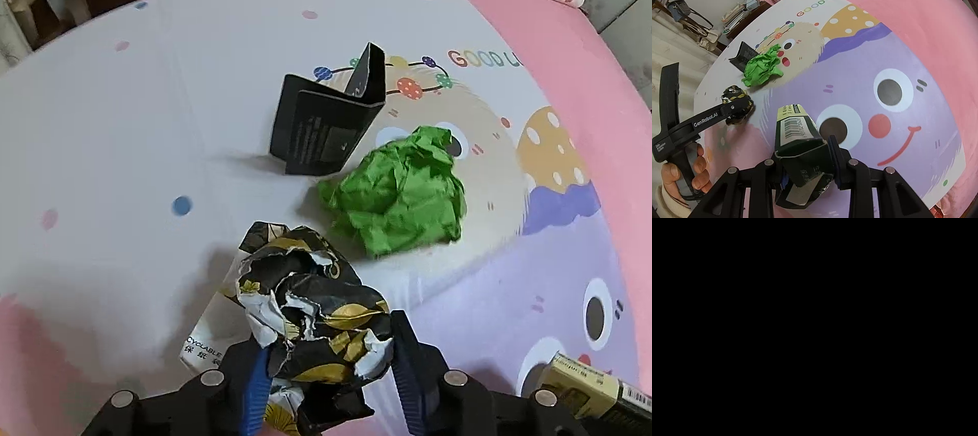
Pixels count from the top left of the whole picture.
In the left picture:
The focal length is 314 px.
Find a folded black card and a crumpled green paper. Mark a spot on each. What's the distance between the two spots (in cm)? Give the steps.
Folded black card: pixel (325, 122), depth ≈ 12.2 cm
Crumpled green paper: pixel (396, 194), depth ≈ 12.6 cm
Difference in the image plane ≈ 4.2 cm
Depth difference = 12.6 − 12.2 = 0.4 cm
Total distance = √(difference in the image plane² + depth difference²) = √(4.2² + 0.4²) = 4.2 cm
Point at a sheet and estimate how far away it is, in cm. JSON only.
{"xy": [91, 122], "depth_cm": 14.2}
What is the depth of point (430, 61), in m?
0.20
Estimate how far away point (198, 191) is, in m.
0.15
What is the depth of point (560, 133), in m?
0.23
